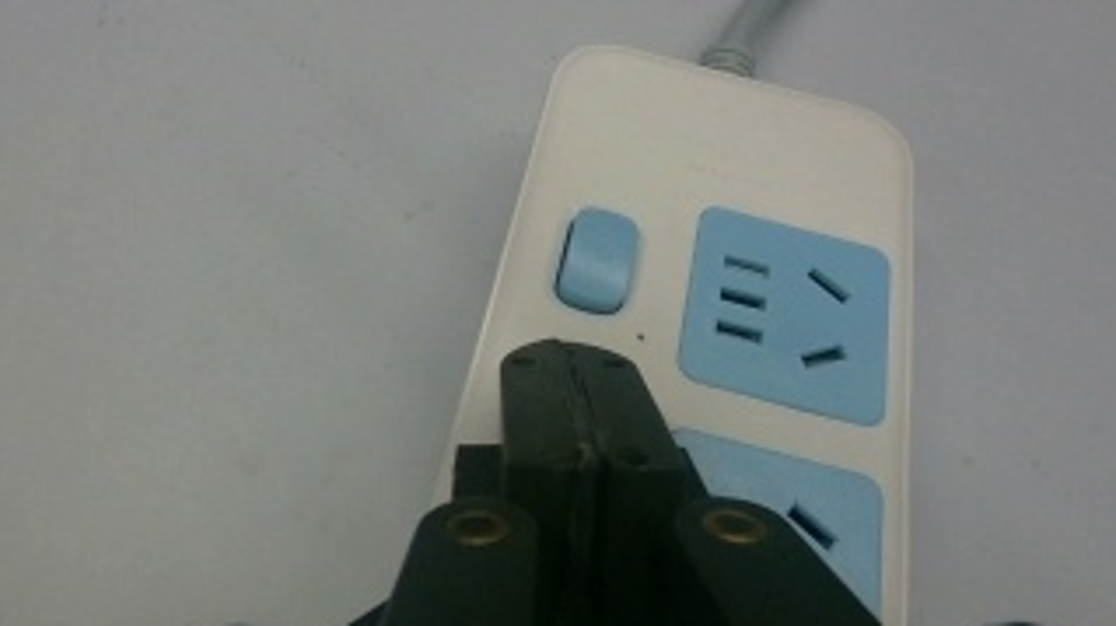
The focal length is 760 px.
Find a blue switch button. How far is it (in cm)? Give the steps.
Position in the image: (596, 267)
Edges: (565, 255), (630, 269)
Size in pixels = sqrt((630 - 565)^2 + (269 - 255)^2) = 66 px
Real size ≈ 1.1 cm
Distance = focal length * real size / size in pixels = 760 * 1.1 / 66 = 12.7 cm
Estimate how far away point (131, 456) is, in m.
0.14
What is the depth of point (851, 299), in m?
0.13
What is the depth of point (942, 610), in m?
0.14
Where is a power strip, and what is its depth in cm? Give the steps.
Position in the image: (711, 239)
Edges: (500, 263), (907, 379)
Size in pixels = sqrt((907 - 500)^2 + (379 - 263)^2) = 423 px
Real size ≈ 6.9 cm
Distance = focal length * real size / size in pixels = 760 * 6.9 / 423 = 12.4 cm
